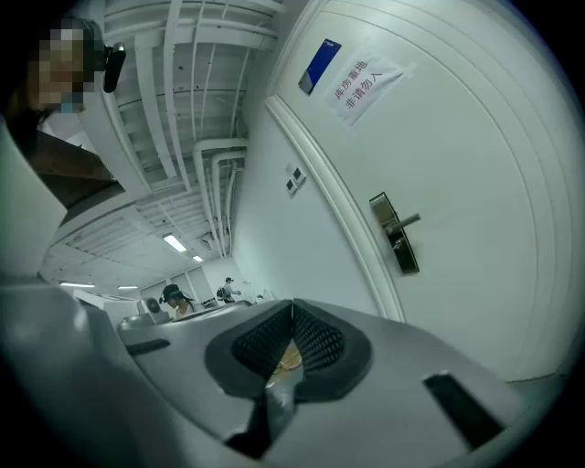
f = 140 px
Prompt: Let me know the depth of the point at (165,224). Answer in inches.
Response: Approximately 75.2 inches.

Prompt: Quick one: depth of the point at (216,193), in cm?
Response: Approximately 161.2 centimetres.

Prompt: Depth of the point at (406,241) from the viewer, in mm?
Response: Approximately 414 millimetres.

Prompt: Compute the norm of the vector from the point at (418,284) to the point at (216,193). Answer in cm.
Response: Approximately 203.6 centimetres.

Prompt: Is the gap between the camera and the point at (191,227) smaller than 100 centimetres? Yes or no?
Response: No.

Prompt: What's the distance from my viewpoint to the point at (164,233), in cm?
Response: Approximately 205.1 centimetres.

